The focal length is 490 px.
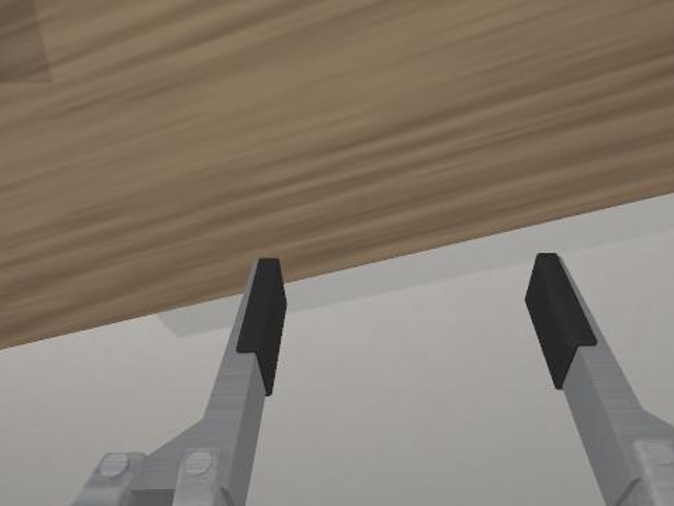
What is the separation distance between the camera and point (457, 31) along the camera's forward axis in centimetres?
17.2

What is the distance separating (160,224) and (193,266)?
28 mm

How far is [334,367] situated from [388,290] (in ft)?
1.36

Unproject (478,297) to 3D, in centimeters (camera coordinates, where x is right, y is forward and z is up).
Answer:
(42.2, 142.5, -13.2)

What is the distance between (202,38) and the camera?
0.600ft

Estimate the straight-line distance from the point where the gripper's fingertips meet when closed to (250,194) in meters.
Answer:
0.11

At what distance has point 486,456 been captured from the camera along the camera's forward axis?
2.01m

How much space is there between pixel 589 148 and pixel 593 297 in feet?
4.50

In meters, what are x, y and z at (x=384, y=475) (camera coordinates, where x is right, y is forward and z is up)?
(0.212, 2.172, -0.997)

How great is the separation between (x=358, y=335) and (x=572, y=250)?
695 mm

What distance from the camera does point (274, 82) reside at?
19.1cm

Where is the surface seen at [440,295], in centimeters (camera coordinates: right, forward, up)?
(30.9, 143.3, -12.8)

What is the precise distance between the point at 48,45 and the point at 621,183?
0.24m

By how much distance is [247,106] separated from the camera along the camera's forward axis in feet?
0.65

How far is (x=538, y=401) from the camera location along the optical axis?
173.8 centimetres

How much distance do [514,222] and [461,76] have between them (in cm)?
7.6

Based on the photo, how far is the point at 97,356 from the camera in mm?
1739

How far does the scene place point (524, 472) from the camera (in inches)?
82.03

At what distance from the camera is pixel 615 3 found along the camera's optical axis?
0.528 feet

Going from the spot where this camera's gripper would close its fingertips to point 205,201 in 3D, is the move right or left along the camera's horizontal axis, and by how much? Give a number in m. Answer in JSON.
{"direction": "left", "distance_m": 0.080}

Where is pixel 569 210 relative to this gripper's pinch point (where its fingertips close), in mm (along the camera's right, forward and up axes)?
(86, 77, 27)
